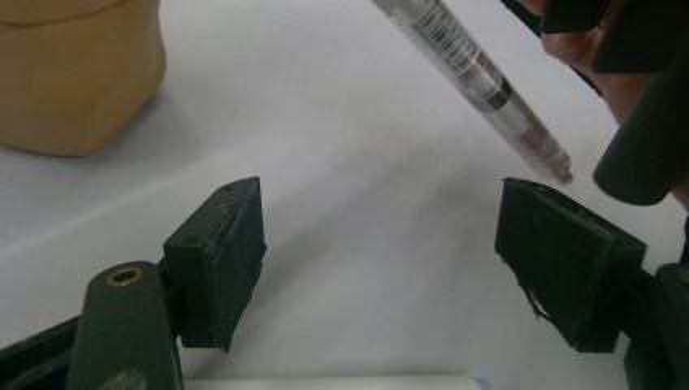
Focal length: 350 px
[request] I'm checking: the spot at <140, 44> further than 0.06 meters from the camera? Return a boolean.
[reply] true
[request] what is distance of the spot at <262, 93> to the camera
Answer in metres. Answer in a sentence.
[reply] Seen from the camera, the spot at <262, 93> lies at a depth of 0.179 meters.
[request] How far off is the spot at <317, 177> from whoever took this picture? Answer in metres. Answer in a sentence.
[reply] The depth of the spot at <317, 177> is 0.168 meters.
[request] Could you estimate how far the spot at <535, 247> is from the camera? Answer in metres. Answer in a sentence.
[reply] The spot at <535, 247> sits 0.085 meters from the camera.
